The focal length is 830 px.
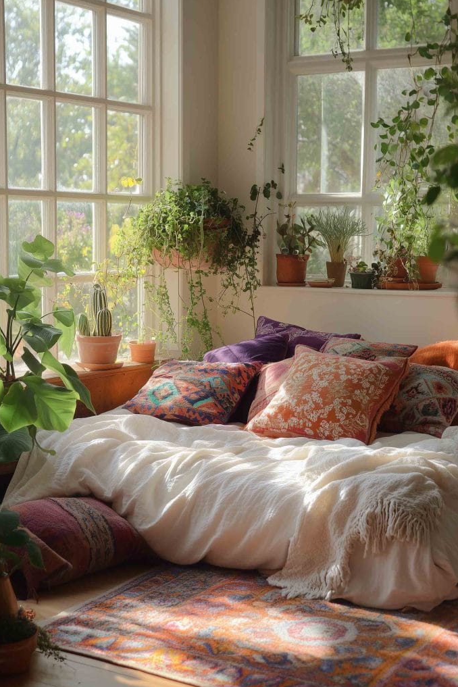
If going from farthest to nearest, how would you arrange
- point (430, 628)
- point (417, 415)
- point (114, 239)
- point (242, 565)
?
point (114, 239) → point (417, 415) → point (242, 565) → point (430, 628)

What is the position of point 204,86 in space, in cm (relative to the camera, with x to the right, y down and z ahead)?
(-15, -154, 498)

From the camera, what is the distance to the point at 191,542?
3.03 meters

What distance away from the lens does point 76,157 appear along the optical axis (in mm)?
4464

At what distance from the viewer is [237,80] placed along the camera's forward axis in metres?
5.03

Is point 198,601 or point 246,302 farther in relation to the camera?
point 246,302

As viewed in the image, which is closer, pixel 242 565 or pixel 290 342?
pixel 242 565

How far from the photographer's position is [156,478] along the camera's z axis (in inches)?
126

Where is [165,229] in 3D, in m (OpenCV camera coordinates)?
(-0.35, -0.62, 4.53)

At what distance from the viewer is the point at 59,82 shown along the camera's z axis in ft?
14.2

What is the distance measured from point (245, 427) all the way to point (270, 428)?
211 mm

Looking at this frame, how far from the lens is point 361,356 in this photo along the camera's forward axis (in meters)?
3.96

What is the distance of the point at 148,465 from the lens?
3277 mm

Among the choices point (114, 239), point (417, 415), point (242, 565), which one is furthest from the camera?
point (114, 239)

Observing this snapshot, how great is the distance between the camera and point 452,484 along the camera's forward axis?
2926 millimetres

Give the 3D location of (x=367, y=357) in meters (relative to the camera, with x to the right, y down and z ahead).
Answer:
(0.66, 0.06, 3.95)

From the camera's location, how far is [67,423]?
283 cm

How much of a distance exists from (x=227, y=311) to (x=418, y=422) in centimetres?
173

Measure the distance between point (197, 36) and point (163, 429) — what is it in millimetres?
2476

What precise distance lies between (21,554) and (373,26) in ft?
11.4

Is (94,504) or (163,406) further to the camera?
(163,406)

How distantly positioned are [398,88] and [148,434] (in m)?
2.47

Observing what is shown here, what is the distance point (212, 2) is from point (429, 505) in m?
3.51
